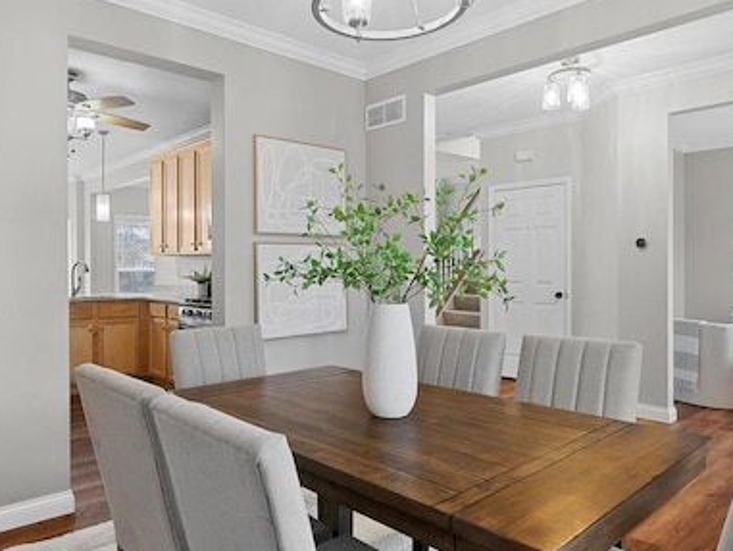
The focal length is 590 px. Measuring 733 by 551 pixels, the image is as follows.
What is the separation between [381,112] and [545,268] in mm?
2696

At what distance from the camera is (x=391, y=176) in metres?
4.10

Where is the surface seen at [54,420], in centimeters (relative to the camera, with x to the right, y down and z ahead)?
(-152, 71, 280)

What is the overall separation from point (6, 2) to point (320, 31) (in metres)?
1.71

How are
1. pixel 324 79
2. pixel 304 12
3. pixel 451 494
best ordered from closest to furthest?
pixel 451 494, pixel 304 12, pixel 324 79

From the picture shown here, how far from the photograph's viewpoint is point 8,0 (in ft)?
8.58

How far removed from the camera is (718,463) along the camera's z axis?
147 inches

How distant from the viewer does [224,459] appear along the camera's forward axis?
40.9 inches

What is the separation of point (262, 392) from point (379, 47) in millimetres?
2599

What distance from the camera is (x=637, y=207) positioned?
4.85m

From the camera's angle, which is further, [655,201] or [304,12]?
[655,201]

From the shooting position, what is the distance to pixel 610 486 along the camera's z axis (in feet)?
4.33

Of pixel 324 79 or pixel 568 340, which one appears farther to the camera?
pixel 324 79

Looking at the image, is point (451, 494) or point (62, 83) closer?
point (451, 494)

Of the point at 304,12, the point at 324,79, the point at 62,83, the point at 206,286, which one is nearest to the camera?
the point at 62,83

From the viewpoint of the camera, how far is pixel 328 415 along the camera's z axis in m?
1.89

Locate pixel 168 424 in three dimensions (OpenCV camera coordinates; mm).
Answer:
(-407, 305, 1188)

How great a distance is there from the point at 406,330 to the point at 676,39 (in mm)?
3316

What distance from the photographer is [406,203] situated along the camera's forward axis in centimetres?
185

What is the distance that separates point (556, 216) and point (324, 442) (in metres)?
4.82

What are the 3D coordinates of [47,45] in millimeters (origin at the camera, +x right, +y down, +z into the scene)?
(-1543, -1109, 2736)

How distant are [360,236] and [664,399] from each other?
3785 mm

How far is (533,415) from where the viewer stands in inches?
75.2
